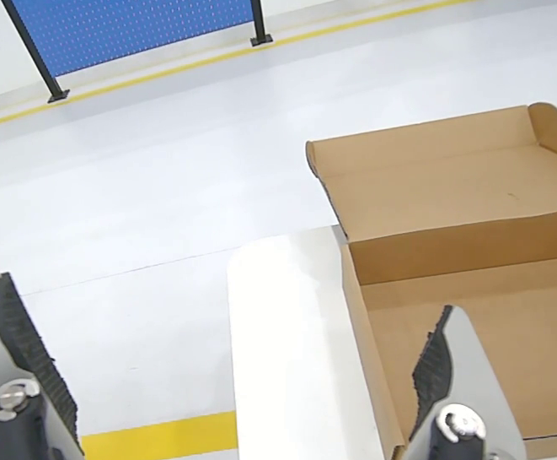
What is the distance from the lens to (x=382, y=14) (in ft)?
8.951

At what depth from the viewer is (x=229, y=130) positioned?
199.5 centimetres

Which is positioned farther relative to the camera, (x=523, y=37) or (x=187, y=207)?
(x=523, y=37)

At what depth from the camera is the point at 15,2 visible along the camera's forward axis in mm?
2280

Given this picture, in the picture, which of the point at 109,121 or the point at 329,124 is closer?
the point at 329,124

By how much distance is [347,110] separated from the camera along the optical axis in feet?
6.397

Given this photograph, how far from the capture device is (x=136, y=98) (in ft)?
7.975

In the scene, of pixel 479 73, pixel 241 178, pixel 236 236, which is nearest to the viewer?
pixel 236 236

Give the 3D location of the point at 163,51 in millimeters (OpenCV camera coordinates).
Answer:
(-744, -1152, 2704)

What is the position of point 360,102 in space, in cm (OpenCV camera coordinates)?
(36.8, -57.4, 198.5)

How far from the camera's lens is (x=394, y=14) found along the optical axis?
2.708 meters

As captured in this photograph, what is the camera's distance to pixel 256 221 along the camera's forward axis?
4.953 ft

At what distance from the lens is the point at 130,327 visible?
124.7 cm

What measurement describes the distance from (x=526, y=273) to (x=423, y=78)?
1.809 metres

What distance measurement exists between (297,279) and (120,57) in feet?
8.553

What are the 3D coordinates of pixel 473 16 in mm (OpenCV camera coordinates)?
(1080, -1183, 2502)

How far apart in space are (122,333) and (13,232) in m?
0.868

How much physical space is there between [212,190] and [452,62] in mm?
1346

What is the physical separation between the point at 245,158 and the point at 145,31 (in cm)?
133.6

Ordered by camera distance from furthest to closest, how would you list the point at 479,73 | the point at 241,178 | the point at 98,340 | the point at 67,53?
the point at 67,53 > the point at 479,73 > the point at 241,178 > the point at 98,340

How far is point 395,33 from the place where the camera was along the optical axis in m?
2.486

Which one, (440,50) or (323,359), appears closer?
(323,359)

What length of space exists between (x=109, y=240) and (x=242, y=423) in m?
1.350
